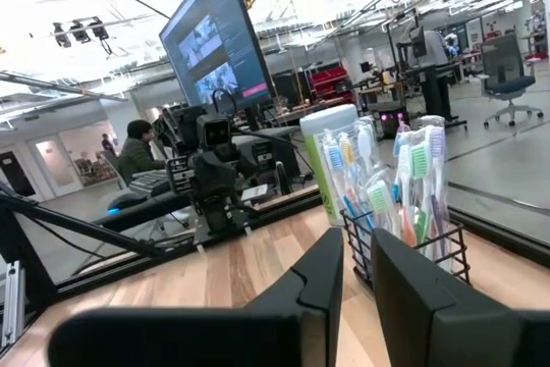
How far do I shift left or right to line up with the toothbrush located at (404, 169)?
I'd say 63 millimeters right.

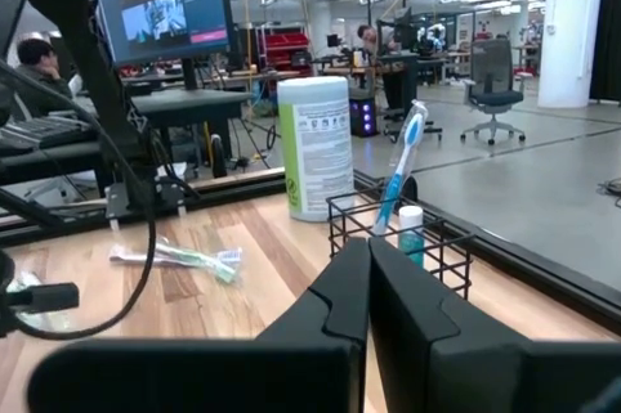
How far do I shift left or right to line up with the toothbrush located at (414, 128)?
I'd say 73 millimeters right.

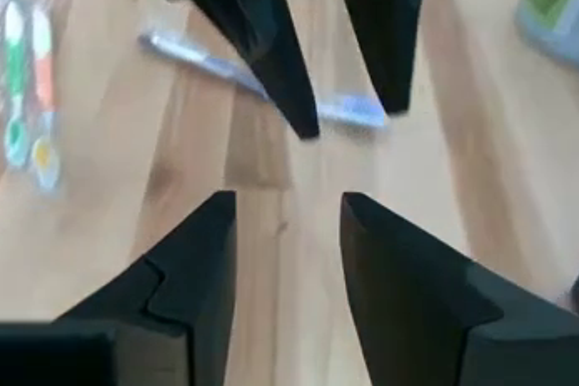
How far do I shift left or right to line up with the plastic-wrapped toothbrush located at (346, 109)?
I'd say 57 millimeters right.

